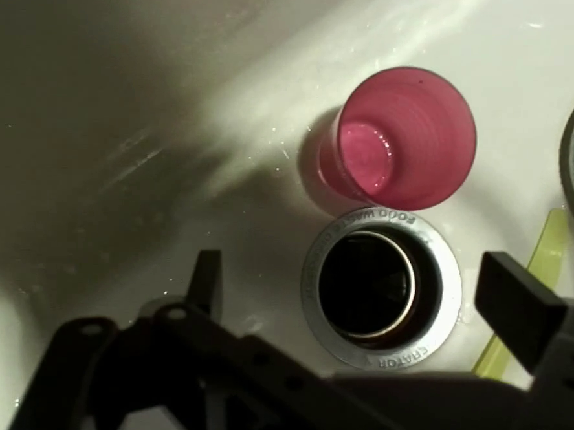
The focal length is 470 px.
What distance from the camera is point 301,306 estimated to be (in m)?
0.32

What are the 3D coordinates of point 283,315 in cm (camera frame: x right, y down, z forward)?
(-0.2, 6.7, 31.4)

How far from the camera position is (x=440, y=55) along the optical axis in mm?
345

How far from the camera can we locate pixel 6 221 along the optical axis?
0.29 m

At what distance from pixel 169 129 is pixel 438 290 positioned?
21.4 cm

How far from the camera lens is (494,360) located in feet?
1.08

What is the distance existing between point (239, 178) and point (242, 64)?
7.8 cm

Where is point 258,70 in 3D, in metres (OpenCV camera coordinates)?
(-0.020, -0.099, 0.325)

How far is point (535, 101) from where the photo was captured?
13.88 inches

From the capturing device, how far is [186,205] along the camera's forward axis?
31.1 cm

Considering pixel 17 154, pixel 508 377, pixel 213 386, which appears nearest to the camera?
pixel 213 386

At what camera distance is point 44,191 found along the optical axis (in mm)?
297

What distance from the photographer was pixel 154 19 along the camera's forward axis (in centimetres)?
31.7

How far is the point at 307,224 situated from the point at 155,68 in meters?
0.15

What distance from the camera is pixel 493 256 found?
0.15m

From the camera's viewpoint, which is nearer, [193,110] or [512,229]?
[193,110]

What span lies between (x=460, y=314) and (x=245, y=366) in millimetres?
277

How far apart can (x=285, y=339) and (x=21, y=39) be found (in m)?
0.26

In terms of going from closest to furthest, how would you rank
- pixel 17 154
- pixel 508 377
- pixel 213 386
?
pixel 213 386
pixel 17 154
pixel 508 377

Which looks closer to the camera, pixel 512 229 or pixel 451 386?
pixel 451 386

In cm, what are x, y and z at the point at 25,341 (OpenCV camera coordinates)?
(-16.4, 7.9, 28.7)

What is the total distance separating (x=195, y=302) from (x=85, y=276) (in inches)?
8.01
